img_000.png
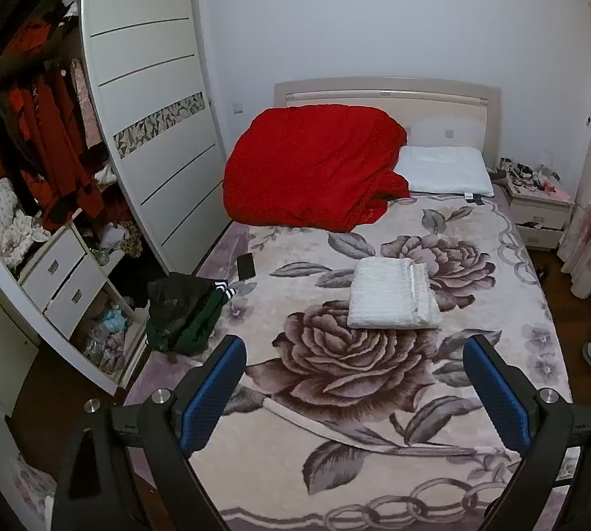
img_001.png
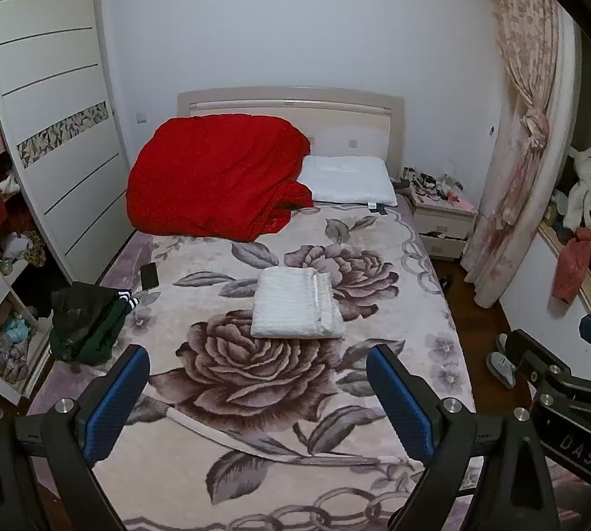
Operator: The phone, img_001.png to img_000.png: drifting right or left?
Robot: right
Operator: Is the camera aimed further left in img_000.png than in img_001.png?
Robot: yes
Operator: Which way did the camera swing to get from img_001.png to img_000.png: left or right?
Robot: left
